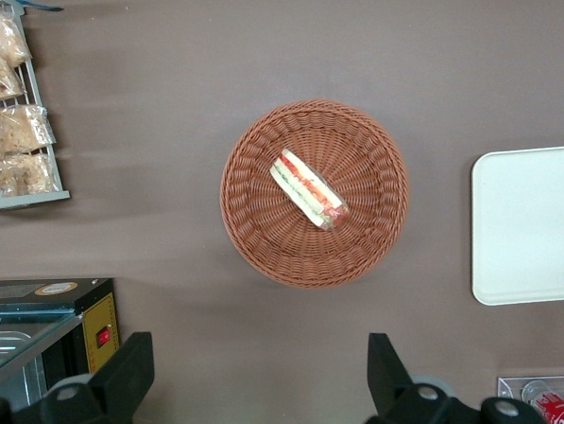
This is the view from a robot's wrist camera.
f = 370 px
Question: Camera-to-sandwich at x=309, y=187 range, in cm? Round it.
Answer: 52

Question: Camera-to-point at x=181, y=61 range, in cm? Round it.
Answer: 61

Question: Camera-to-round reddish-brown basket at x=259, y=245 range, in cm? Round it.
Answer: 61

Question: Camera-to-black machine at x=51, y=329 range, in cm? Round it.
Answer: 50

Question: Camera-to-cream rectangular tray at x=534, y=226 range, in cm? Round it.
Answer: 61

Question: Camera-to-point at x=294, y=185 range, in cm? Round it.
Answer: 54

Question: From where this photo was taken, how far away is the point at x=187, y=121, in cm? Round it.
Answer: 62

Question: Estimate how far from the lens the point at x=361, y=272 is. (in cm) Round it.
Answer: 58

